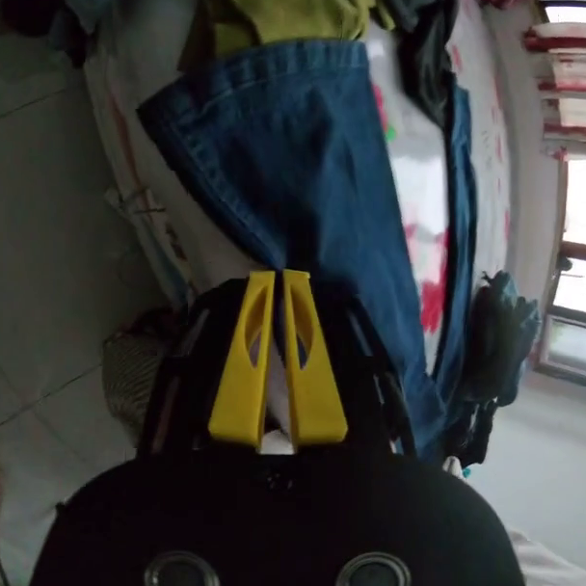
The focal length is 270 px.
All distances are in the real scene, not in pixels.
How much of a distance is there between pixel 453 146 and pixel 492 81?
0.972 meters

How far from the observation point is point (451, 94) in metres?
0.318

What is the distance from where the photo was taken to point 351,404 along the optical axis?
70 mm

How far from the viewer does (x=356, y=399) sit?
71 millimetres

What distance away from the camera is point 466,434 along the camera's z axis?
2.708ft

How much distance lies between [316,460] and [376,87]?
1.034ft

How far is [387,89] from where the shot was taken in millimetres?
238

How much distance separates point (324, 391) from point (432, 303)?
1.323 feet

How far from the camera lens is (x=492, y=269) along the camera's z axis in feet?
3.237

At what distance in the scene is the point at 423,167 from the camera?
12.45 inches

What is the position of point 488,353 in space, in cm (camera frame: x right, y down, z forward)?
(61.8, 20.1, 72.6)

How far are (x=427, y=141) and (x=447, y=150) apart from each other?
0.088m

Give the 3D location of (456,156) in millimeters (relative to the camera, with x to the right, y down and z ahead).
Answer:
(279, -223, 374)

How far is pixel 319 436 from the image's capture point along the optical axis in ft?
0.203

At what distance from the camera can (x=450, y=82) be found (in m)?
0.309

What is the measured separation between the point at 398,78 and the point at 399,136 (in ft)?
0.249

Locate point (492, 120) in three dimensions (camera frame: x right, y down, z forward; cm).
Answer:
(77.9, -63.4, 73.7)

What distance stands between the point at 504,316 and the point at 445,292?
1.397 feet
